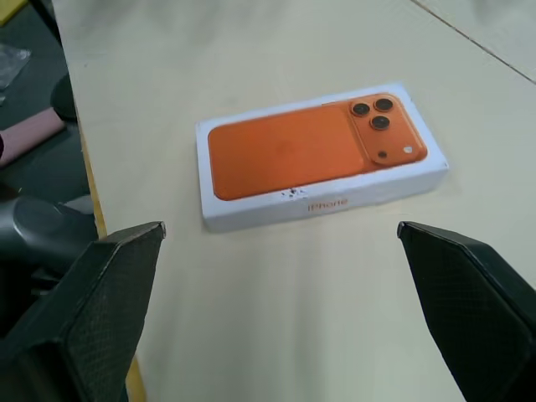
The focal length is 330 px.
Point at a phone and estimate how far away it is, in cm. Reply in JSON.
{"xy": [365, 134], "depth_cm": 23.4}
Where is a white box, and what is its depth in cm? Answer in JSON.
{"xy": [388, 184], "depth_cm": 22.1}
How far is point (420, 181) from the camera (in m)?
0.224
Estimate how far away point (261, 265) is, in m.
0.220
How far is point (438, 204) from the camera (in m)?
0.227
